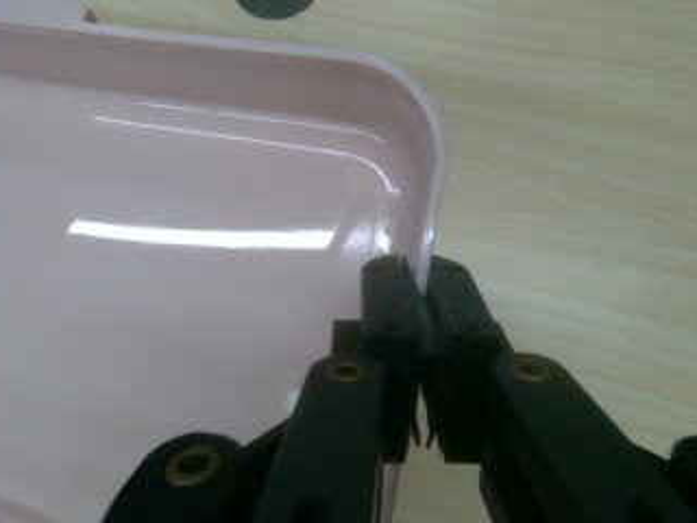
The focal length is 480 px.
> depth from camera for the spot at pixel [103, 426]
18.1 centimetres
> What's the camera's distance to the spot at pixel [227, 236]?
17.9 centimetres
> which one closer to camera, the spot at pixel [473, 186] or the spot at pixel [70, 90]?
the spot at pixel [70, 90]
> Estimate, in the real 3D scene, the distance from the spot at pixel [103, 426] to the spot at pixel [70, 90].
13.2 centimetres
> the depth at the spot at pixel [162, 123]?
18.6 centimetres
